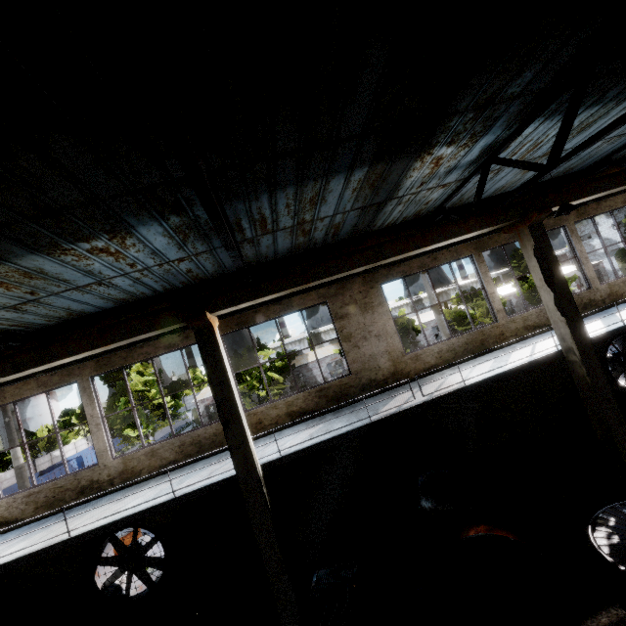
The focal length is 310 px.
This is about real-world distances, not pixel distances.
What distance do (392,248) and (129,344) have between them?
841 centimetres

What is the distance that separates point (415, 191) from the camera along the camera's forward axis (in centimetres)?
891

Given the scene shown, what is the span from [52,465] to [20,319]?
47.5 metres

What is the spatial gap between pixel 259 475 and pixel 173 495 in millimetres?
2254

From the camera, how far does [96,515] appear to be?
778 centimetres

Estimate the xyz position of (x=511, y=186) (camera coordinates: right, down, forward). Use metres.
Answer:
(7.27, -4.65, 11.49)

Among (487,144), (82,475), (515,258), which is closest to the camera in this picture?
(487,144)

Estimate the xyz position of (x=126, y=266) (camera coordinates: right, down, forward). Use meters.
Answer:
(-4.48, -1.12, 7.52)

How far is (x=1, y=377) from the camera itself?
6652mm

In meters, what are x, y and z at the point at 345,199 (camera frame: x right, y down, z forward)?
(0.83, -2.88, 7.90)

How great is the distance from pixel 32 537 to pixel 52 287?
626 centimetres

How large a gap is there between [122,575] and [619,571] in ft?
40.8

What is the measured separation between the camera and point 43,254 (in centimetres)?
591

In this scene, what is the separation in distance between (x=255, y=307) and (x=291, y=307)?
1.20 meters

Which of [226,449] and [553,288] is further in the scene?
[226,449]

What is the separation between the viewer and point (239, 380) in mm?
23688

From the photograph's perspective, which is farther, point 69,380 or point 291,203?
point 69,380

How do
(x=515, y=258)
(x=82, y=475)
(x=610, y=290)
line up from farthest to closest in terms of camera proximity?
(x=515, y=258)
(x=610, y=290)
(x=82, y=475)

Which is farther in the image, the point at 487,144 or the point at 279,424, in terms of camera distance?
the point at 279,424

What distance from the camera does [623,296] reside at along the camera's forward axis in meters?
11.9

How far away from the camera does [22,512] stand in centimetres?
903

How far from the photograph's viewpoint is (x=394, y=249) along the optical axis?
7922 mm

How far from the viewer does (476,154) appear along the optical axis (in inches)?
310
